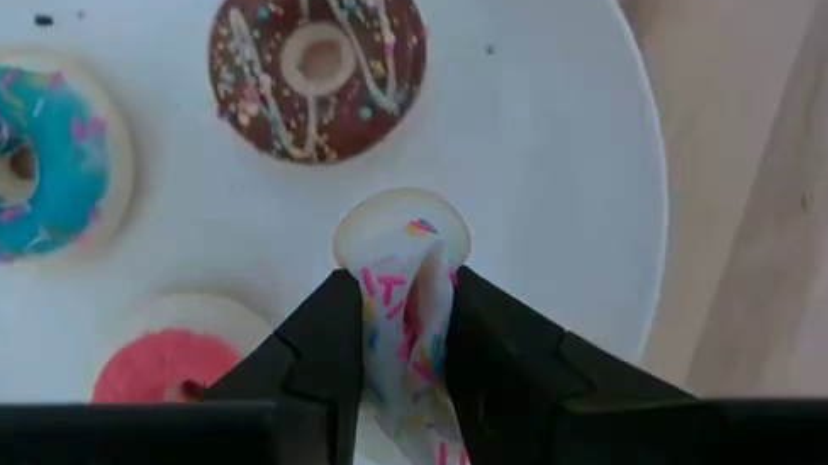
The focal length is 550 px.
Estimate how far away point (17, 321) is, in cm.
13.8
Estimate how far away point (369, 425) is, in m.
0.096
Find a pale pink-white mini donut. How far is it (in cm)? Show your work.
Location: (402, 296)
Edge pixels: (401, 189), (401, 450)
Apparent size = 450 - 189 = 261 px
True size ≈ 4.7 cm
Distance from the camera = focal length * true size / apparent size = 550 * 4.7 / 261 = 9.9 cm
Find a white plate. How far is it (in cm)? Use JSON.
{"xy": [562, 128], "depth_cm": 12.6}
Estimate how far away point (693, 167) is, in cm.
14.1
